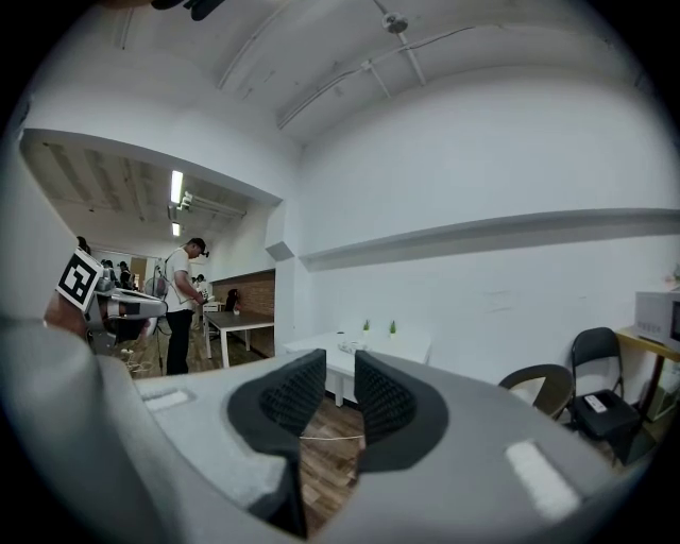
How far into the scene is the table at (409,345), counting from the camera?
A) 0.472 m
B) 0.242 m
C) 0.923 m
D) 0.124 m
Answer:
C
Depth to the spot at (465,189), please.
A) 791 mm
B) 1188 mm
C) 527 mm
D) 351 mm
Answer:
A
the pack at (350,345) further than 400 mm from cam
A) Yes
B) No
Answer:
A
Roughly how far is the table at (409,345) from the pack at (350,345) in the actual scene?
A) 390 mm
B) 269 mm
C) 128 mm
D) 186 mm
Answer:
A
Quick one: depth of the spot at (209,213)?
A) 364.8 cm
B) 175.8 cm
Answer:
A
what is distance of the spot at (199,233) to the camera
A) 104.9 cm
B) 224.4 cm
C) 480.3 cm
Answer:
C
